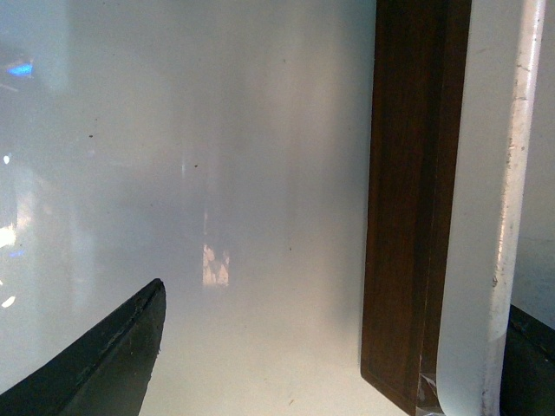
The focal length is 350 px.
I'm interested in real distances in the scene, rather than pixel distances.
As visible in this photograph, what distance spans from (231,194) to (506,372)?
0.160 m

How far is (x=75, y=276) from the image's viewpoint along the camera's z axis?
7.08 inches

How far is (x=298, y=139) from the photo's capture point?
22.5 centimetres

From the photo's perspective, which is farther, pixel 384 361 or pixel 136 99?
pixel 384 361

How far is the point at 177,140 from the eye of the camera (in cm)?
19.4

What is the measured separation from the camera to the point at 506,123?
7.2 cm

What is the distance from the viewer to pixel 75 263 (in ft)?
0.589

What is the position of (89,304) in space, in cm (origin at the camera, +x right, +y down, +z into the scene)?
(-10.1, 5.0, 18.4)

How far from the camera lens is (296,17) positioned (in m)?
0.217

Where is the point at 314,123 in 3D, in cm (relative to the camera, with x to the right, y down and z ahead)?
(2.4, -5.9, 22.9)

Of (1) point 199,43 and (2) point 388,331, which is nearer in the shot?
(1) point 199,43

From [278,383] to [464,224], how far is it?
20.4 centimetres

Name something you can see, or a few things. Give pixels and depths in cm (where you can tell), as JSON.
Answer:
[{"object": "desk", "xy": [218, 156], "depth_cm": 20.4}, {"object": "drawer", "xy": [409, 191]}]

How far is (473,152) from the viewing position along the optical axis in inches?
3.08

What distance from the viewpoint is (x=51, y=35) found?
166 mm

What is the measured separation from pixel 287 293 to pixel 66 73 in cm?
17.9

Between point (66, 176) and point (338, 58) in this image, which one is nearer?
point (66, 176)

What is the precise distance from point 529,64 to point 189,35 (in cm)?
17.2
